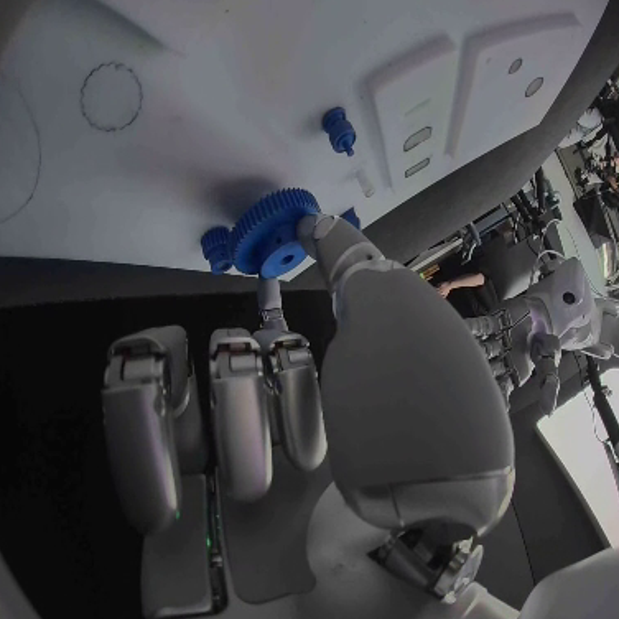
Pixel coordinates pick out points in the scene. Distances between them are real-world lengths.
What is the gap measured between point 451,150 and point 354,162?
0.337ft

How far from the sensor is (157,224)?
0.109 meters

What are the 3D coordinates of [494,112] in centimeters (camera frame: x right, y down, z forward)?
(14.8, -13.1, 11.3)

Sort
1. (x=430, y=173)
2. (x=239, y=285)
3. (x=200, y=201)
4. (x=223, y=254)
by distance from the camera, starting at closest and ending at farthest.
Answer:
(x=200, y=201)
(x=223, y=254)
(x=430, y=173)
(x=239, y=285)

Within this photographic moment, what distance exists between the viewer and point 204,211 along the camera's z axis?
0.122 m

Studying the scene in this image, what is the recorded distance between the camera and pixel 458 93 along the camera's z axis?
3.84 inches

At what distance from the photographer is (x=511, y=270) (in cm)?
107.0

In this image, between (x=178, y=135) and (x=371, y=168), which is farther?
(x=371, y=168)

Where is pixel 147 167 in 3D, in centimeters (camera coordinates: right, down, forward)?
(-7.4, -5.0, 7.7)

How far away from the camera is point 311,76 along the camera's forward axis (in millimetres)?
76

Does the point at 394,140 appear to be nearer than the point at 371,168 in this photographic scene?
Yes

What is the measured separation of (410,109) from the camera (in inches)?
3.89

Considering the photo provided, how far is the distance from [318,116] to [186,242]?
10.5cm

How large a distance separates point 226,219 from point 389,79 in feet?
0.382

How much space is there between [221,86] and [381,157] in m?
0.119

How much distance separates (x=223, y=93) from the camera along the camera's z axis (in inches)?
2.69

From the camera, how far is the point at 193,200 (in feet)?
0.360

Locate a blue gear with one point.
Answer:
(277, 234)
